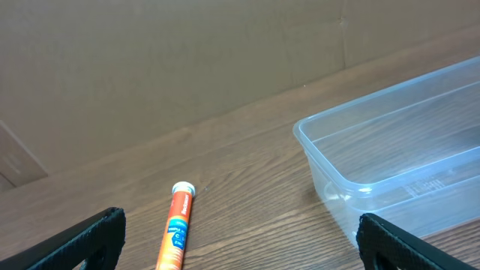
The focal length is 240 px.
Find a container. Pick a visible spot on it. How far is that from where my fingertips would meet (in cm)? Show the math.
Where the fingertips would meet: pixel (238, 222), depth ≈ 9.5 cm
Container: pixel (391, 145), depth ≈ 34.2 cm
Ahead = object depth - fingertip depth = 34.2 - 9.5 = 24.7 cm
Right of the fingertips ≈ 21.3 cm
Down from the fingertips ≈ -2.1 cm
Total distance = √(ahead² + right² + down²) = √(24.7² + 21.3² + (-2.1)²) = 32.7 cm
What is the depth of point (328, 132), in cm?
29.5
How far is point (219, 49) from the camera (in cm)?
55.4
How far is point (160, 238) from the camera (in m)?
0.329
